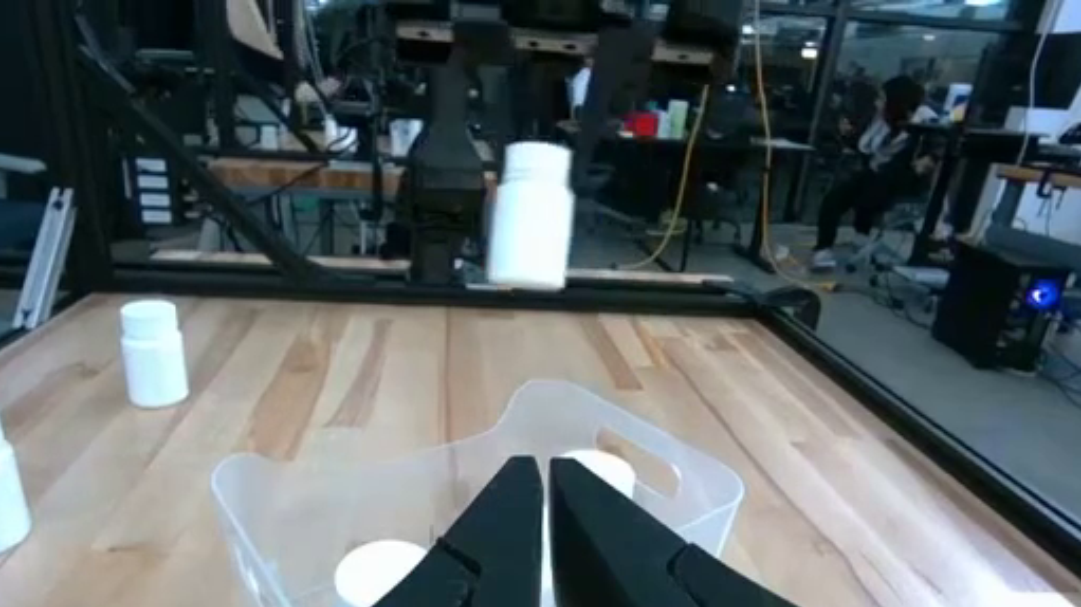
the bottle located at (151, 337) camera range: 0.48 m
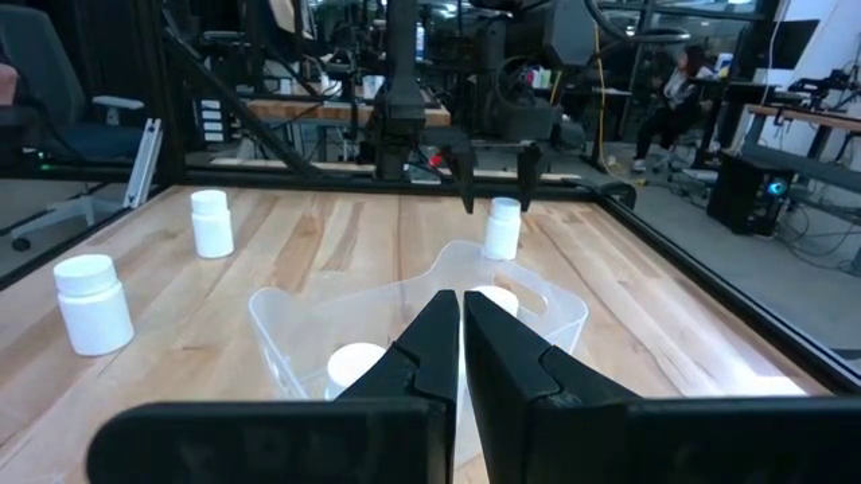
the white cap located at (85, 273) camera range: 0.32 m
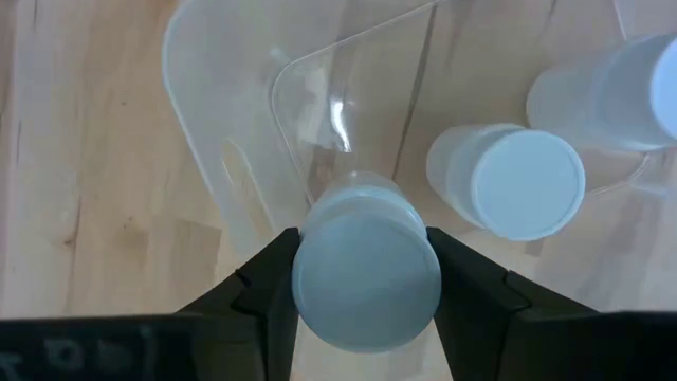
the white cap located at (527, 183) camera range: 0.11 m
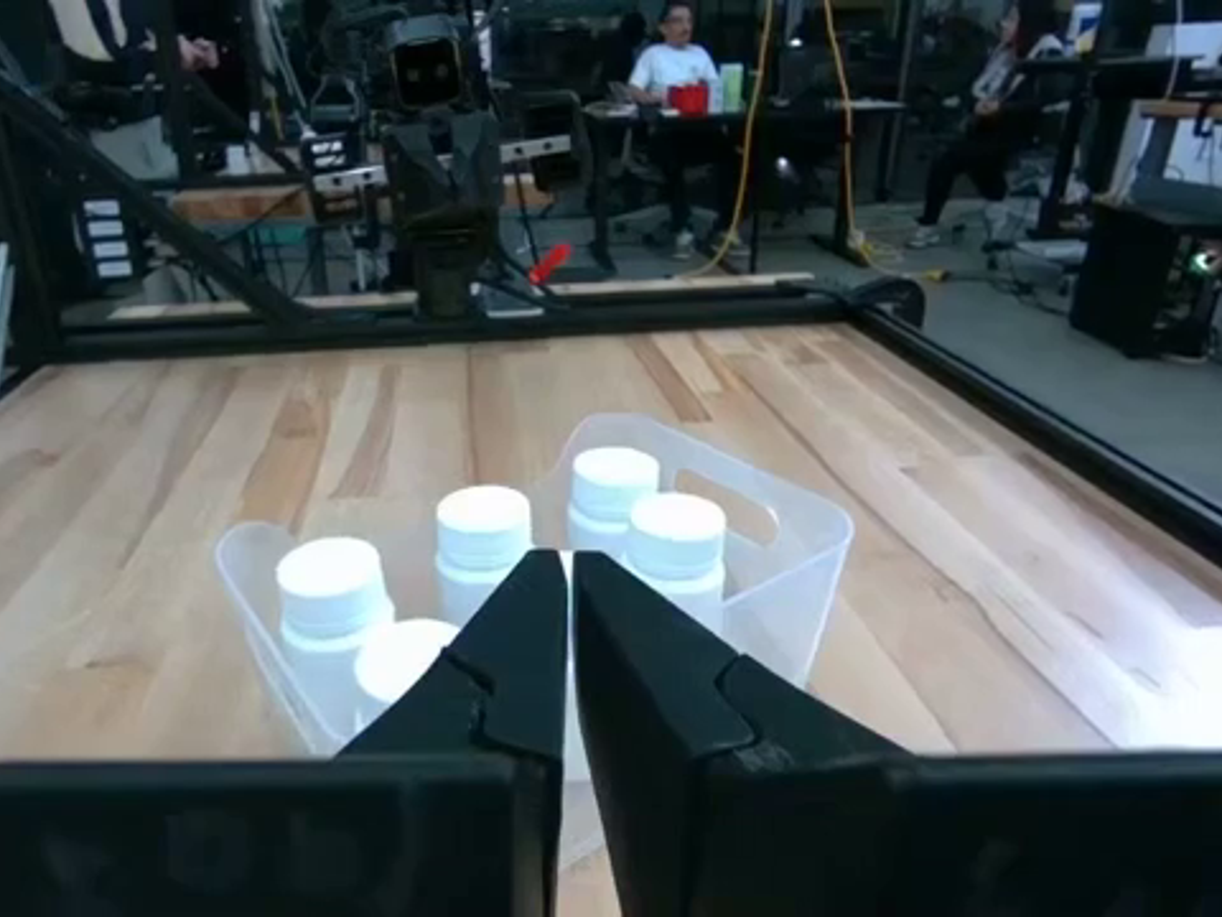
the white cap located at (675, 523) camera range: 0.30 m
